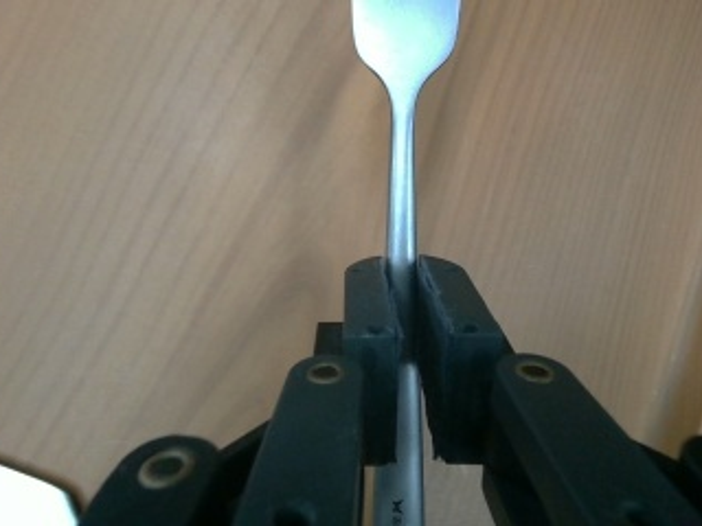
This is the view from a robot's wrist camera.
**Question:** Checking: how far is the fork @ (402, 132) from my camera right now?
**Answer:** That's 4 in.

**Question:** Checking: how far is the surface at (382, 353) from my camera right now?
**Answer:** That's 3 in.

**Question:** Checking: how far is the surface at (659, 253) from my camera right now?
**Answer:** That's 6 in.

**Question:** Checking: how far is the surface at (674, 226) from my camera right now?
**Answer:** That's 6 in.

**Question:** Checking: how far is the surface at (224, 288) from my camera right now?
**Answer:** That's 5 in.

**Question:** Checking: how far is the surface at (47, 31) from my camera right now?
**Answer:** That's 5 in.

